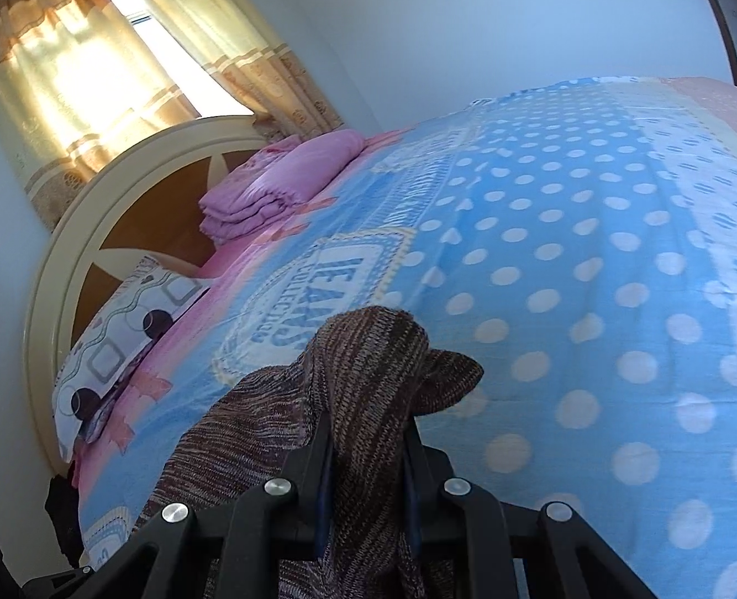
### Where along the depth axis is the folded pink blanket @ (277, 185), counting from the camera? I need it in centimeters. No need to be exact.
94 cm

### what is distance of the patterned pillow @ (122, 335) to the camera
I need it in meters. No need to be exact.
0.64 m

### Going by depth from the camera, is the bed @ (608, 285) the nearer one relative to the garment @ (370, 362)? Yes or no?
no

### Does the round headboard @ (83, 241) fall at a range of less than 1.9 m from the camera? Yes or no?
yes

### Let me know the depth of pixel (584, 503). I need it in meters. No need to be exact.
0.14 m

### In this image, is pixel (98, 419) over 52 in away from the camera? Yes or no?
no

